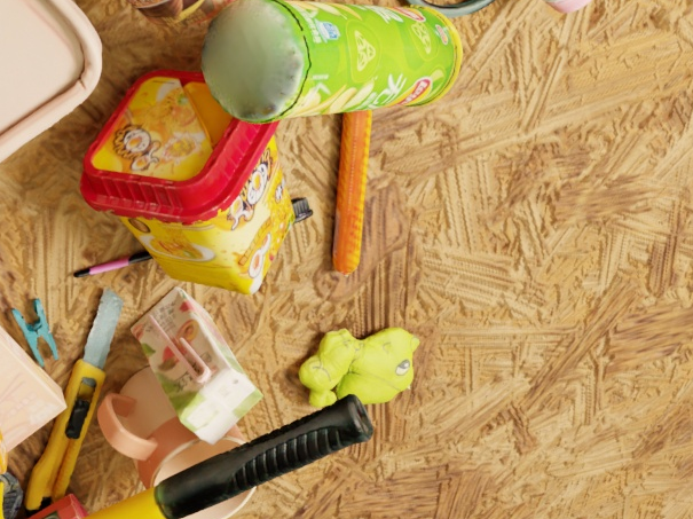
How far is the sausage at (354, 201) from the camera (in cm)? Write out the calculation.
Opposite edges: (356, 111), (345, 273)
Real span ≈ 12.3 cm
Span in pixels = √((356 − 345)² + (273 − 111)²) = 162 px
Focal length ≈ 1050 px
Distance = focal length × real span ÷ span in pixels = 1050 × 12.3 ÷ 162 = 79.7 cm
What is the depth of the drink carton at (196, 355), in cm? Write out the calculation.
Opposite edges: (154, 306), (234, 425)
Real span ≈ 10.4 cm
Span in pixels = √((234 − 154)² + (425 − 306)²) = 143 px
Distance = focal length × real span ÷ span in pixels = 1050 × 10.4 ÷ 143 = 76.4 cm
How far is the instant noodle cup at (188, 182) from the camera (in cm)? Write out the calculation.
Opposite edges: (107, 122), (284, 240)
Real span ≈ 14.1 cm
Span in pixels = √((284 − 107)² + (240 − 122)²) = 213 px
Distance = focal length × real span ÷ span in pixels = 1050 × 14.1 ÷ 213 = 69.5 cm
